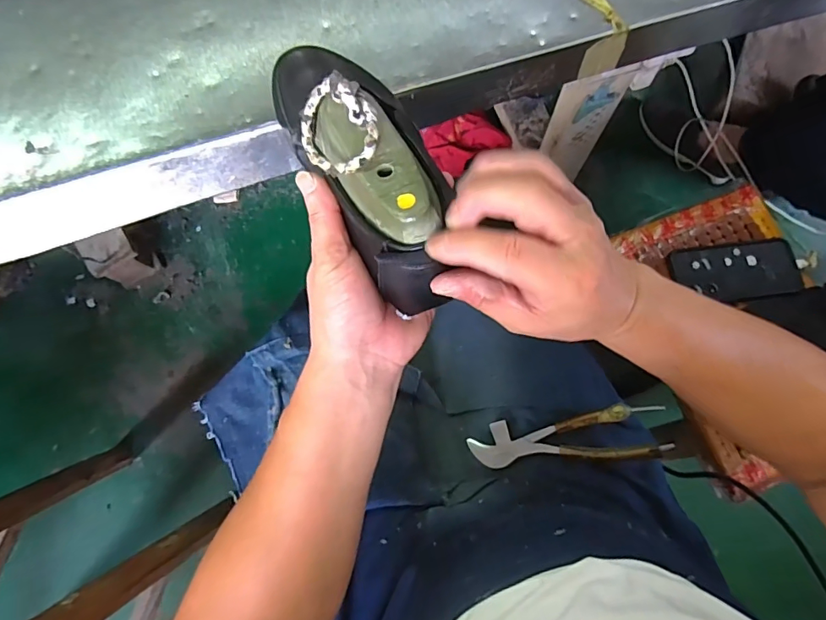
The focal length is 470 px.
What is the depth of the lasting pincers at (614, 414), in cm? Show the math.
Edges: (475, 457), (674, 444)
Real size across the line of sight ~ 20.6 cm
Apparent size = sqrt((674 - 475)**2 + (457 - 444)**2) = 199 px
Distance from the camera = focal length * real size / apparent size = 470 * 20.6 / 199 = 48.7 cm
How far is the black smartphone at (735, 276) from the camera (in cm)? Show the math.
Edges: (671, 279), (797, 263)
Real size across the line of sight ~ 17.4 cm
Apparent size = sqrt((797 - 671)**2 + (279 - 263)**2) = 127 px
Distance from the camera = focal length * real size / apparent size = 470 * 17.4 / 127 = 64.4 cm
